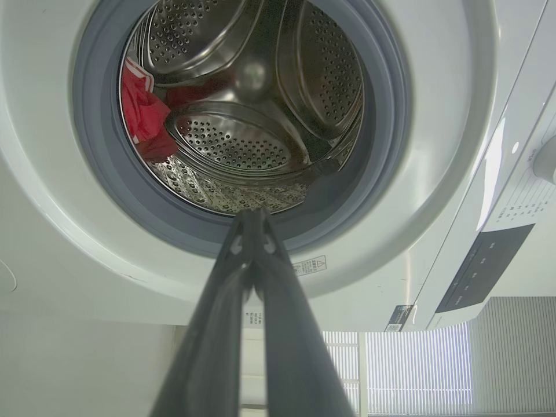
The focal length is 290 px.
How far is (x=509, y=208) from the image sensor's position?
0.343 metres

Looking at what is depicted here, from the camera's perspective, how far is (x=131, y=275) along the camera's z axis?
0.387m

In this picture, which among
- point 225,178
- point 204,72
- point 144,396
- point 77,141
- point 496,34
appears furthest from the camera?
point 144,396

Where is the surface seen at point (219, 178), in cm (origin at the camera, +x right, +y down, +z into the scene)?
(-15.5, -7.8, 73.5)

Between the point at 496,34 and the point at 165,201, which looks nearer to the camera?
the point at 496,34

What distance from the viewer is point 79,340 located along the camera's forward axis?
29.32 inches

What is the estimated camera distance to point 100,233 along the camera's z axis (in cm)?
36.5

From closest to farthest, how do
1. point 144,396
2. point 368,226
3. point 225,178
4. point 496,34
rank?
point 496,34
point 368,226
point 225,178
point 144,396

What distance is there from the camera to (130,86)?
0.396m

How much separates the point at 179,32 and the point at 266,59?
19.4 centimetres

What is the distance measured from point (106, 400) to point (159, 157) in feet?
2.731

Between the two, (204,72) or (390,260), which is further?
(204,72)

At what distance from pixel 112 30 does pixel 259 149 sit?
0.504 metres

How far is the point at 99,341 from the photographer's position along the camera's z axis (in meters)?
0.839

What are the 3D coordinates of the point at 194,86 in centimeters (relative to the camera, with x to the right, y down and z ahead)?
(-19.0, -28.0, 62.7)

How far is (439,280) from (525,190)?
0.490ft

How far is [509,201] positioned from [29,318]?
876 mm

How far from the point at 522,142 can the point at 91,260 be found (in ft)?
1.704

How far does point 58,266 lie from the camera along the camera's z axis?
37.3cm

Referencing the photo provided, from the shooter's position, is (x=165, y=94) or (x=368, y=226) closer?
(x=368, y=226)

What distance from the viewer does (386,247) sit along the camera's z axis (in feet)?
1.222

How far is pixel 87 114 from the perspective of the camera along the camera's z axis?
278mm

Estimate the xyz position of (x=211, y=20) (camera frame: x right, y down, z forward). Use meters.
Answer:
(-0.137, -0.388, 0.561)
